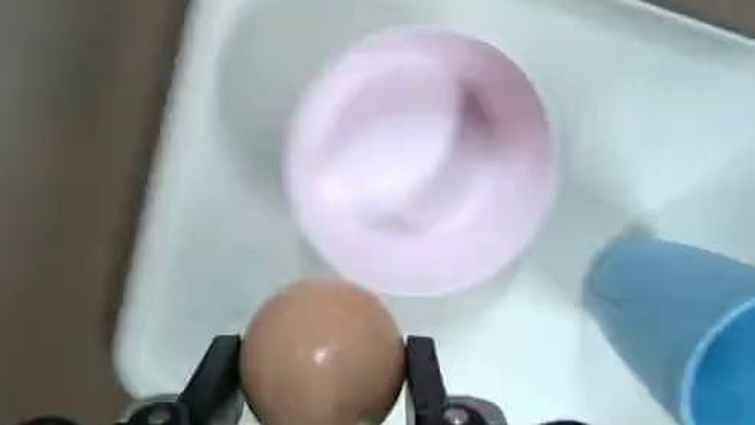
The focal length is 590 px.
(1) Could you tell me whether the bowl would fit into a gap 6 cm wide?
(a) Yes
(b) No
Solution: b
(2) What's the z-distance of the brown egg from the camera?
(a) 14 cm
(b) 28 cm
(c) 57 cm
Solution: a
